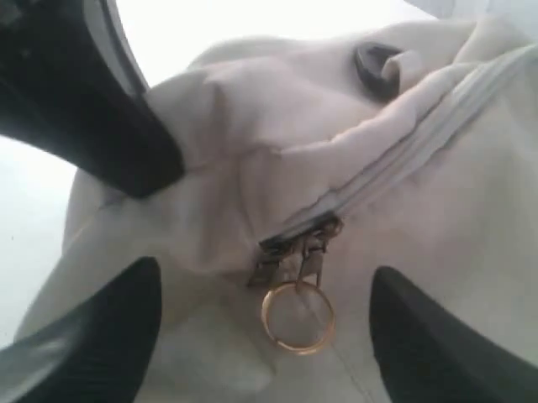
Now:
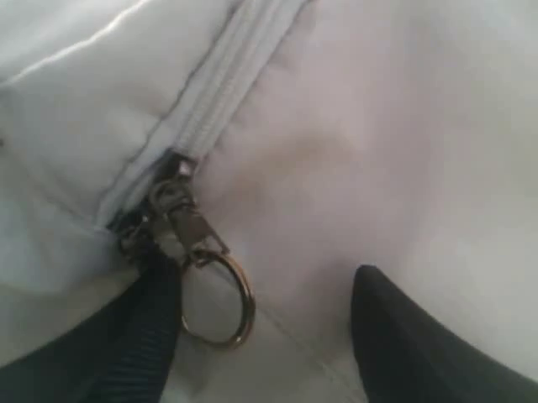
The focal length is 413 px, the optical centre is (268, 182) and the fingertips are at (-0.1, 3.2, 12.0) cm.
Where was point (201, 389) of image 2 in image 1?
[275, 374]
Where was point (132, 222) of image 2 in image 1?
[278, 246]
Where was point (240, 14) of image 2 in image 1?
[405, 144]
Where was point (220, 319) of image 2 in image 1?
[296, 332]
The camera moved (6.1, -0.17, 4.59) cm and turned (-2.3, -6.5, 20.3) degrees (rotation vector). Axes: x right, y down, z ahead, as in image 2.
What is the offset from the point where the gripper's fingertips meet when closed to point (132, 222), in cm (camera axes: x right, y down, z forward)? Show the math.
Match in image 1: (278, 246)
Lens distortion: small
Corrected for the turn = (278, 246) rotated by (2.3, 6.5, -20.3) degrees = (343, 214)
Disparity in x = 343 − 132 = 211 px
Pixels from centre = 343 − 268 = 75 px
Depth = (focal length × move right − pixels from centre × move ahead) / disparity = (413 × 6.1 − 75 × 4.59) / 211 = (2519.3 − 344.25) / 211 = 2175.05 / 211 = 10.3 cm
Right of the camera = (x − centre x) × depth / focal length = (132 − 268) × 10.3 / 413 = -3.4 cm
Down from the camera = (y − centre y) × depth / focal length = (222 − 182) × 10.3 / 413 = 1.0 cm
From the fingertips = (right, down, depth) − fingertips = (-3.4, 1.0, 10.3) − (-0.1, 3.2, 12.0) = (-3.3, -2.2, -1.7) cm
Between the fingers? no
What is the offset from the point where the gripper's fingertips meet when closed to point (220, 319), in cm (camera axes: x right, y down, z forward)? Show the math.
Match in image 1: (296, 332)
Lens distortion: small
Corrected for the turn = (296, 332) rotated by (2.3, 6.5, -20.3) degrees = (390, 289)
Disparity in x = 390 − 220 = 170 px
Pixels from centre = 390 − 268 = 122 px
Depth = (focal length × move right − pixels from centre × move ahead) / disparity = (413 × 6.1 − 122 × 4.59) / 170 = (2519.3 − 559.98) / 170 = 1959.32 / 170 = 11.5 cm
Right of the camera = (x − centre x) × depth / focal length = (220 − 268) × 11.5 / 413 = -1.3 cm
Down from the camera = (y − centre y) × depth / focal length = (319 − 182) × 11.5 / 413 = 3.8 cm
From the fingertips = (right, down, depth) − fingertips = (-1.3, 3.8, 11.5) − (-0.1, 3.2, 12.0) = (-1.2, 0.6, -0.5) cm
Between the fingers? yes
